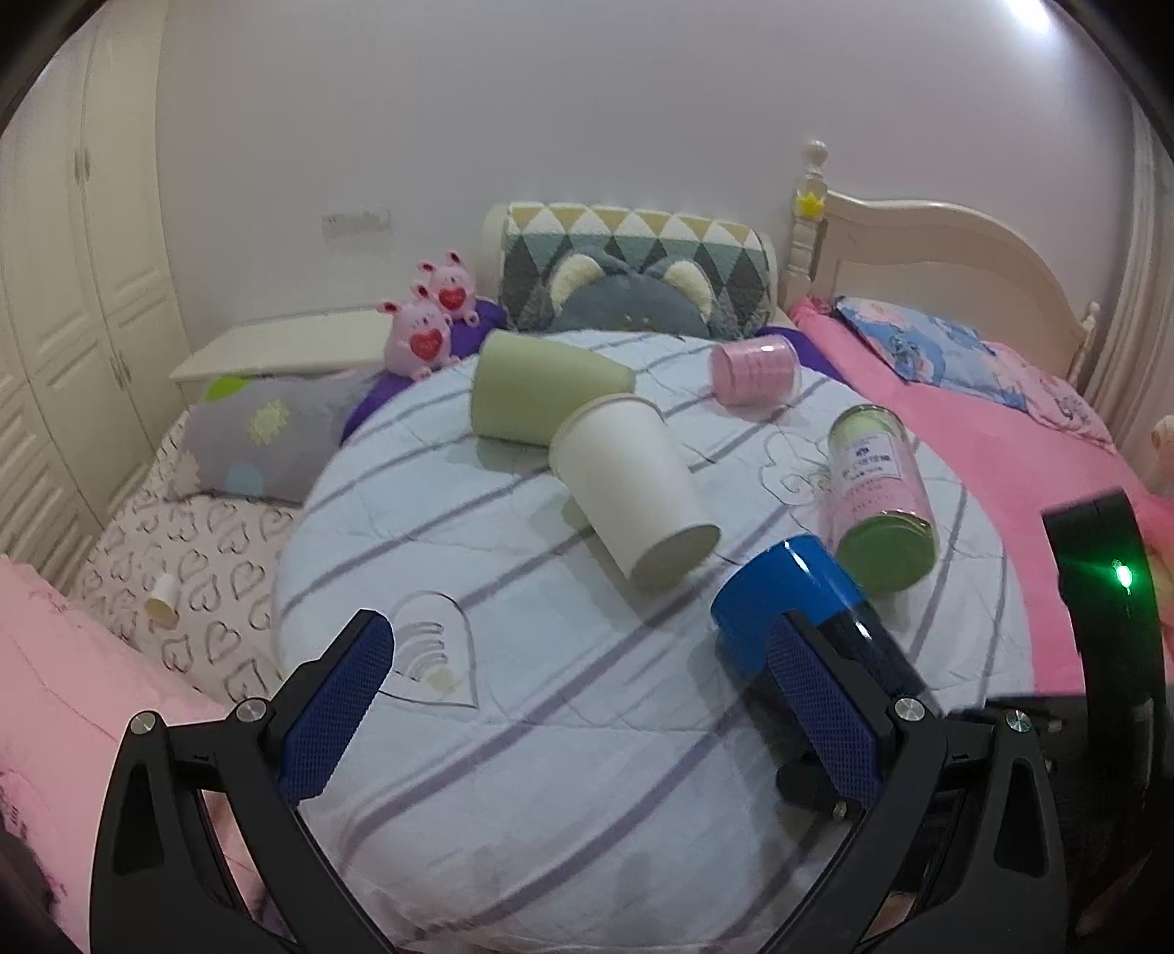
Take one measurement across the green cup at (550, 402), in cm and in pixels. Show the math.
True size ≈ 7.2 cm
Opposite edges: (543, 446), (560, 342)
Size in pixels = √((560 − 543)² + (446 − 342)²) = 105 px
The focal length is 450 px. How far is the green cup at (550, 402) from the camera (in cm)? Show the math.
Depth = focal length × true size / size in pixels = 450 × 7.2 / 105 = 30.9 cm
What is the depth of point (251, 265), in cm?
111.6
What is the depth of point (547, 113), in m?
0.870
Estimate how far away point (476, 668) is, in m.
0.189
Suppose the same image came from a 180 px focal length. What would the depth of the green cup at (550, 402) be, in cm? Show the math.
Depth = focal length × true size / size in pixels = 180 × 7.2 / 105 = 12.3 cm
